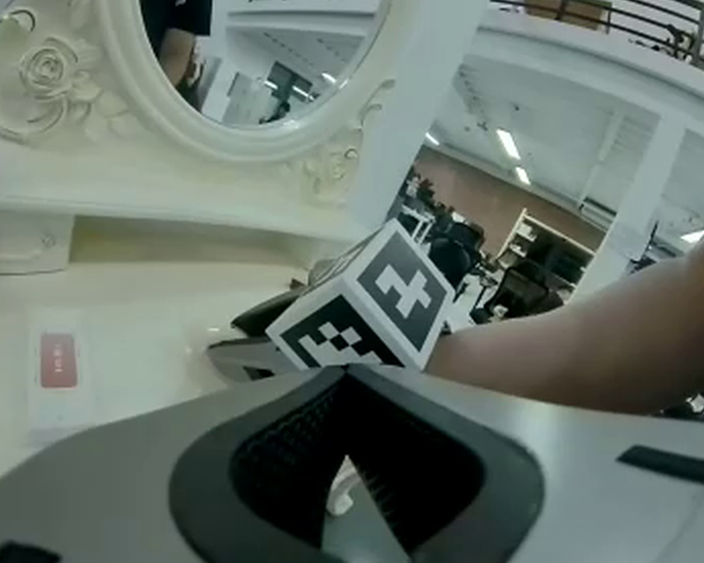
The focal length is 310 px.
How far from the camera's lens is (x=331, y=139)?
56.4 cm

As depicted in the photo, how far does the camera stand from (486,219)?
15.262 ft

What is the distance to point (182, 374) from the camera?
258mm

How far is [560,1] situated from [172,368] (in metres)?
3.813

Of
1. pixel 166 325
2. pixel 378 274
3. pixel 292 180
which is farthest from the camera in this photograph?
pixel 292 180

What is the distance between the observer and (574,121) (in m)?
2.755

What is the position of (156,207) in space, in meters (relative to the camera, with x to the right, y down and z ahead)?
(-0.216, -0.075, 0.296)

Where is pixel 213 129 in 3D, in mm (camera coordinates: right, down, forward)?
(-199, -212, 380)

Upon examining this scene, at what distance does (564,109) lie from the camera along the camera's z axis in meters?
2.605

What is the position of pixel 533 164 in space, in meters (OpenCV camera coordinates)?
(2.884, -1.732, 4.247)

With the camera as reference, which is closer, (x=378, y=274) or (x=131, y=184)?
(x=378, y=274)

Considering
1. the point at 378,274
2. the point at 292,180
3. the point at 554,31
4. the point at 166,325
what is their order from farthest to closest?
the point at 554,31 > the point at 292,180 > the point at 166,325 > the point at 378,274

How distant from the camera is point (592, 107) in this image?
2.188 m

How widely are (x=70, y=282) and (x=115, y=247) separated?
9.7 centimetres

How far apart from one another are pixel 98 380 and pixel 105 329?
6.1cm

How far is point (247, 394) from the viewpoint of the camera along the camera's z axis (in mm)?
91

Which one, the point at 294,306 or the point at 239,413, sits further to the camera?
the point at 294,306

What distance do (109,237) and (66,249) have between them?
10.3cm

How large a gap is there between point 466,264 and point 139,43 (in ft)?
9.121

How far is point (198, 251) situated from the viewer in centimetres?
44.1

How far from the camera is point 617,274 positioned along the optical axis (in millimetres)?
1862

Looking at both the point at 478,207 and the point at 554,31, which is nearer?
the point at 554,31

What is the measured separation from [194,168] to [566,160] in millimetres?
4906
